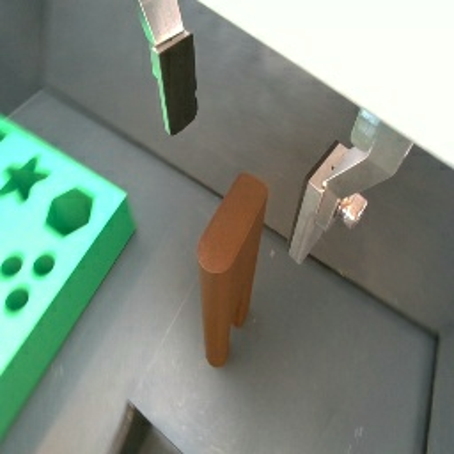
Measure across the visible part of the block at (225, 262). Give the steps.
Real size ≈ 15.1 cm
Opposite edges: (209, 363), (240, 174)
Size in the image = √((240 - 209)² + (363 - 174)²) = 192 px
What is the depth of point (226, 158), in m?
0.360
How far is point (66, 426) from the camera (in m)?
0.254
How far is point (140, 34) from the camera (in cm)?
39.0
